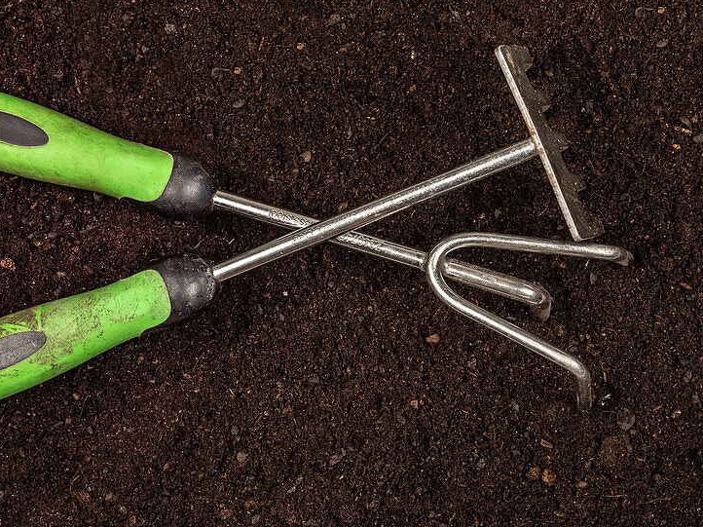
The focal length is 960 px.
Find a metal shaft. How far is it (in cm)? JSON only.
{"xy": [396, 254], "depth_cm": 42.8}
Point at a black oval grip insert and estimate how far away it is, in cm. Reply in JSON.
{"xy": [3, 353], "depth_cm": 39.8}
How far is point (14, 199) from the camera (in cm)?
44.7
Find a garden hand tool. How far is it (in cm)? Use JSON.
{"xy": [169, 278], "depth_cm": 40.8}
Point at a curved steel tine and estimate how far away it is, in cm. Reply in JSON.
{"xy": [502, 324], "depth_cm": 40.7}
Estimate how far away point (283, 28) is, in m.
0.45
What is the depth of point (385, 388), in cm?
45.0
